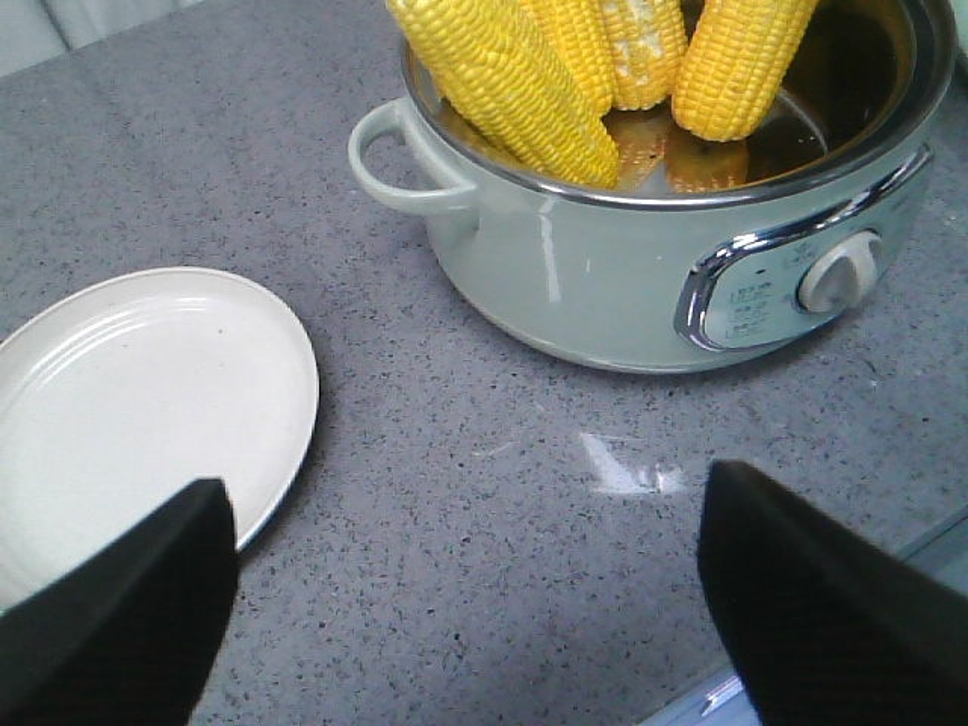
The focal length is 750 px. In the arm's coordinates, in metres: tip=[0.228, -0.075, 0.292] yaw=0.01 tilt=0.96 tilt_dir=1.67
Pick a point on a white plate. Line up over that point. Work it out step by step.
White plate: at (159, 378)
Spot straight below the gripper: (521, 702)
Gap right in the picture ≈ -0.191 m
Gap up in the picture ≈ 0.163 m
Picture right, in the arm's axes = (cos(yaw), sin(yaw)) = (cos(0.01), sin(0.01)) = (1.000, 0.010)
Picture up, in the arm's axes = (-sin(yaw), cos(yaw)) = (-0.010, 1.000)
Move = gap right × picture right + gap up × picture up = -0.191 × (1.000, 0.010) + 0.163 × (-0.010, 1.000) = (-0.193, 0.161) m
Goal = tip + move = (0.228, -0.075) + (-0.193, 0.161) = (0.035, 0.086) m
Distance to move = √((-0.193)² + 0.161²) = 0.251 m
Lined up before moving (within 0.02 m)? 0.251 ≥ 0.02, so no
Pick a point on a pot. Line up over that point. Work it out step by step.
Pot: at (646, 279)
Spot straight below the gripper: (521, 702)
Gap right in the picture ≈ 0.059 m
Gap up in the picture ≈ 0.141 m
Picture right, in the arm's axes = (cos(yaw), sin(yaw)) = (cos(0.01), sin(0.01)) = (1.000, 0.010)
Picture up, in the arm's axes = (-sin(yaw), cos(yaw)) = (-0.010, 1.000)
Move = gap right × picture right + gap up × picture up = 0.059 × (1.000, 0.010) + 0.141 × (-0.010, 1.000) = (0.058, 0.142) m
Goal = tip + move = (0.228, -0.075) + (0.058, 0.142) = (0.286, 0.067) m
Distance to move = √(0.058² + 0.142²) = 0.153 m
Lined up before moving (within 0.02 m)? 0.153 ≥ 0.02, so no
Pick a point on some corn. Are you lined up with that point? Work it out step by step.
Corn: at (744, 44)
Spot straight below the gripper: (521, 702)
Gap right in the picture ≈ 0.121 m
Gap up in the picture ≈ 0.268 m
Picture right, in the arm's axes = (cos(yaw), sin(yaw)) = (cos(0.01), sin(0.01)) = (1.000, 0.010)
Picture up, in the arm's axes = (-sin(yaw), cos(yaw)) = (-0.010, 1.000)
Move = gap right × picture right + gap up × picture up = 0.121 × (1.000, 0.010) + 0.268 × (-0.010, 1.000) = (0.118, 0.269) m
Goal = tip + move = (0.228, -0.075) + (0.118, 0.269) = (0.346, 0.194) m
Distance to move = √(0.118² + 0.269²) = 0.294 m
Lined up (within 0.02 m)? 0.294 ≥ 0.02, so no
